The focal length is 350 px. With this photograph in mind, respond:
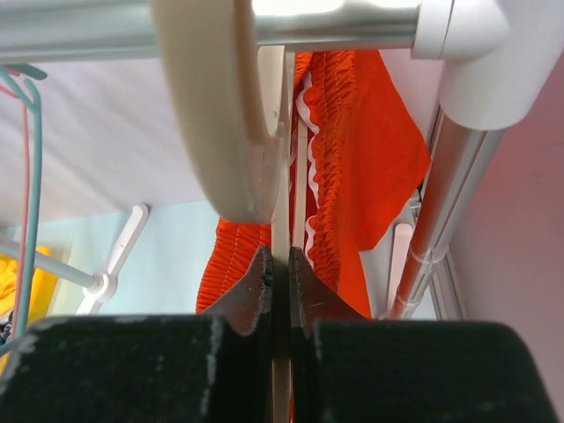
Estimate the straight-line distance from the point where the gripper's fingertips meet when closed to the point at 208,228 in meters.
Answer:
0.581

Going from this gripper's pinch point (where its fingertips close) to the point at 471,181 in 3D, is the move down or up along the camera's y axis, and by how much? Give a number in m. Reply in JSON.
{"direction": "up", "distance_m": 0.030}

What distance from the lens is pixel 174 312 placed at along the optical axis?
0.639 metres

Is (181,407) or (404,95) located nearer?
(181,407)

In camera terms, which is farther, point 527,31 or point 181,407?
point 527,31

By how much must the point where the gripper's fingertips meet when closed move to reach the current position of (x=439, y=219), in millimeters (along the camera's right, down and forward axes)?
(78, -14, 23)

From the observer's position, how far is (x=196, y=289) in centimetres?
65.1

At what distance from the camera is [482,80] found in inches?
3.67

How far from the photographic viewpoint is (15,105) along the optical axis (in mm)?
491

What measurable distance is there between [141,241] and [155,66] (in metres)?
0.401

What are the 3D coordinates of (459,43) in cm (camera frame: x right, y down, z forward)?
(4.3, -4.3, 8.5)

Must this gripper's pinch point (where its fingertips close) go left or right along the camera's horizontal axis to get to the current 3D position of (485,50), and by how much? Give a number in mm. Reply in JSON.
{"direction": "right", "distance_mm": 51}

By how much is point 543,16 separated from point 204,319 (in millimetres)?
98

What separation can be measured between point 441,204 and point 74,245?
2.664 feet

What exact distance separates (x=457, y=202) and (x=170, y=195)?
2.133 feet

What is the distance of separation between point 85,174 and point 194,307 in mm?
325

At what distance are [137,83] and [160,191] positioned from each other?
28.2 centimetres

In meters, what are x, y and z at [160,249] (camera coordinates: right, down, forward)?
(-0.258, 0.074, 0.708)

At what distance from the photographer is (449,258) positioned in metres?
0.595

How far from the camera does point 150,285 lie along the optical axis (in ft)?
2.211

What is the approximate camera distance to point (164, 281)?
0.673 metres

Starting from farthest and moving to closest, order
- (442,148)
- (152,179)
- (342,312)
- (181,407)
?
(152,179) > (442,148) > (342,312) > (181,407)

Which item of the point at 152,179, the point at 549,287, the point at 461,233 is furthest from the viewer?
the point at 152,179

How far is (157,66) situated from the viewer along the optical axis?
17.50 inches

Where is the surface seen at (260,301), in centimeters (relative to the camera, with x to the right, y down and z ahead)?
(-0.6, 2.2, 8.7)

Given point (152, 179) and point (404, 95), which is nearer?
point (404, 95)

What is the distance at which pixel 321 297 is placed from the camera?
9.0 cm
